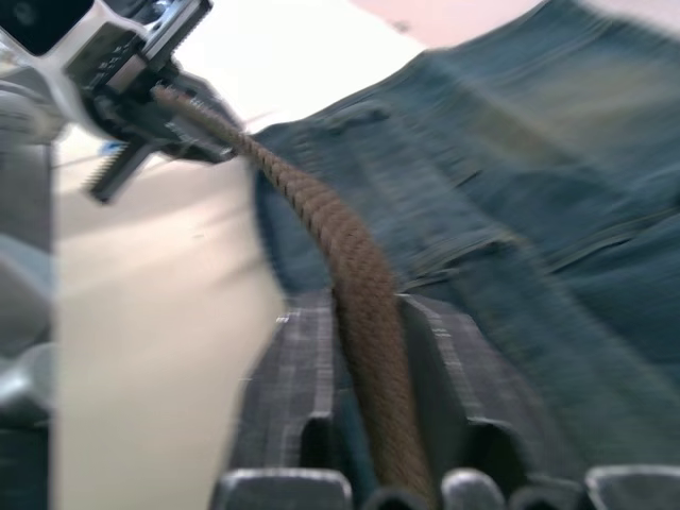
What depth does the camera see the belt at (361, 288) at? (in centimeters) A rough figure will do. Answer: 9 centimeters from the camera.
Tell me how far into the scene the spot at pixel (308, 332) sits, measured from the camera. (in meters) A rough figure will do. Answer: Looks like 0.07 meters.
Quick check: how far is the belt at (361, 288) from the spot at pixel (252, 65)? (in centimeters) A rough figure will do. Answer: roughly 45 centimeters
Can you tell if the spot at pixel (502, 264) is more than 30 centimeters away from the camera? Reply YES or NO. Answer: NO
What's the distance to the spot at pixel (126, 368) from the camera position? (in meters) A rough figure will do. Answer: Approximately 0.25 meters.
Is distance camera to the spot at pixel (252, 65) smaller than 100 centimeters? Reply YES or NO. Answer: YES
